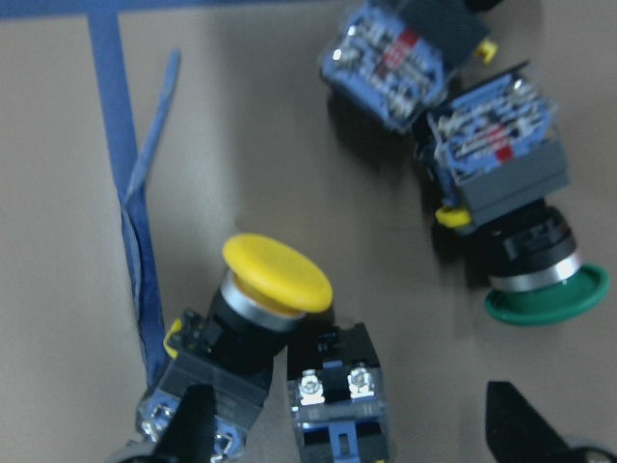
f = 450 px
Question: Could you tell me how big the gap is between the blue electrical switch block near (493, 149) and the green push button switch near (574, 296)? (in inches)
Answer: 1.0

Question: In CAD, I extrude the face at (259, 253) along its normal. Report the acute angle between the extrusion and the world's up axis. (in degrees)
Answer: 82

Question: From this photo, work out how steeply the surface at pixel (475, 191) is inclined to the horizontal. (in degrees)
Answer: 3

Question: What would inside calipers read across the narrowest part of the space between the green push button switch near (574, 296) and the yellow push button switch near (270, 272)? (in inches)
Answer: 2.2

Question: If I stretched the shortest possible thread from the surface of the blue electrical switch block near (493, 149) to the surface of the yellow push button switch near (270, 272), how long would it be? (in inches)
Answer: 1.6

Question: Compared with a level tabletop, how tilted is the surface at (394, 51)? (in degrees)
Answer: 4

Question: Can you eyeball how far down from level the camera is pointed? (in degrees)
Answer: 79

